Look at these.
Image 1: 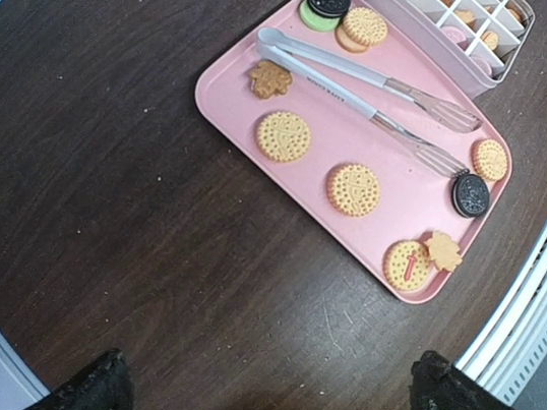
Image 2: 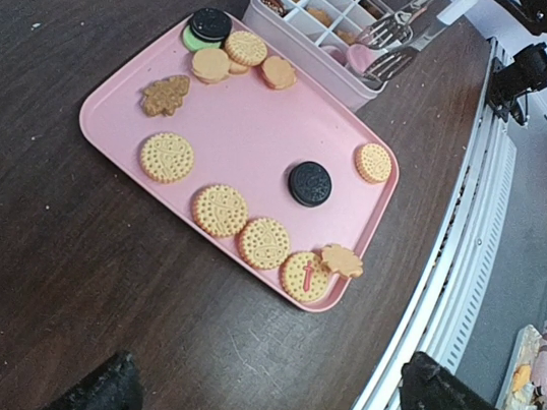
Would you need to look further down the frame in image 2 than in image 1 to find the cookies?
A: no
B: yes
B: yes

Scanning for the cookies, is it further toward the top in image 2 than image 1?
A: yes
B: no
B: no

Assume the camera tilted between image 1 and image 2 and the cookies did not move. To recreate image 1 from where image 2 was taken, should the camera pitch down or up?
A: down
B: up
A: down

